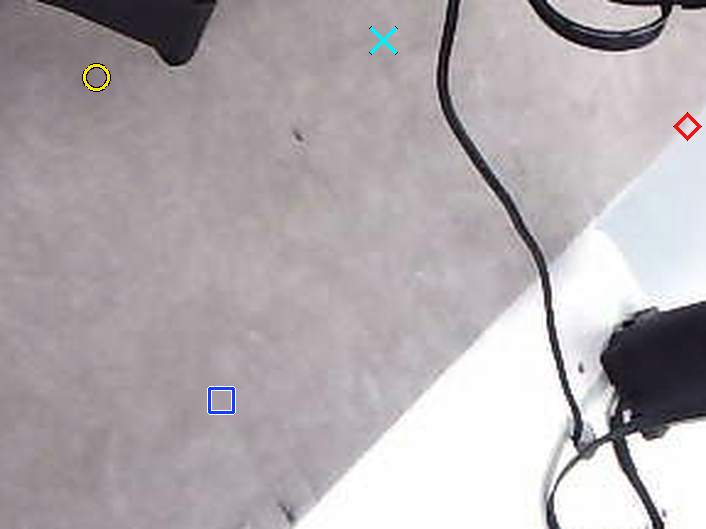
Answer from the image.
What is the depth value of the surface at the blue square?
That's 424 mm.
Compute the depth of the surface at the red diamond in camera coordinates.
Looks like 703 mm.
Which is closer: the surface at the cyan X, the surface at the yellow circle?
The surface at the yellow circle, it seems.
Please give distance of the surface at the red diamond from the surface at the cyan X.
approx 254 mm
